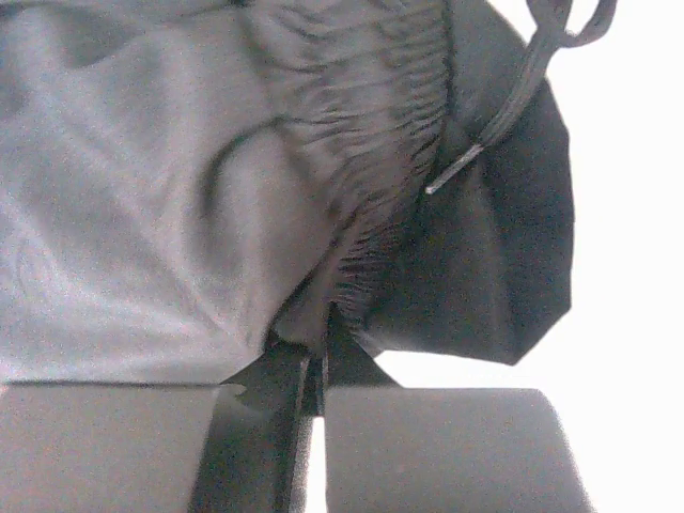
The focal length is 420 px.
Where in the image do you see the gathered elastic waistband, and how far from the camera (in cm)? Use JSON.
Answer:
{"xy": [374, 160], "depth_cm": 11.6}

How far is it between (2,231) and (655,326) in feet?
0.679

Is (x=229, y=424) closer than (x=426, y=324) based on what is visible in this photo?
Yes

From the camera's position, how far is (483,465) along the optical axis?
30 mm

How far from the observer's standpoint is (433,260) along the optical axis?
141mm

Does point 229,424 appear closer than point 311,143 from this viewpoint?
Yes

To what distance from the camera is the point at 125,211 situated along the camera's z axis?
116 millimetres

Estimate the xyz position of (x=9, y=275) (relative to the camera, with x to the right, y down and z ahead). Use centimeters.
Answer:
(-10.6, 0.4, 13.1)

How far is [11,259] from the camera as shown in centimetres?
12.8

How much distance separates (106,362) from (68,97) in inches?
3.33

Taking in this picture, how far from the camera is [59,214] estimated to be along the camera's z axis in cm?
12.1

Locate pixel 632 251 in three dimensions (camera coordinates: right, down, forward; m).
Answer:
(0.084, -0.003, 0.120)

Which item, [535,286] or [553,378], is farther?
[553,378]

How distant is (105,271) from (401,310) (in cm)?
9.5

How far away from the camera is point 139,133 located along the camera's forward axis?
108 millimetres

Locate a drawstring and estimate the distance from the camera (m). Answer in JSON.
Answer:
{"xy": [502, 118], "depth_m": 0.116}

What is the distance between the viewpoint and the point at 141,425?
0.104 ft

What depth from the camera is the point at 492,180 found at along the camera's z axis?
127 millimetres

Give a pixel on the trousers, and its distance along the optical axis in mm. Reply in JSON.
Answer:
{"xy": [214, 214], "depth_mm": 109}
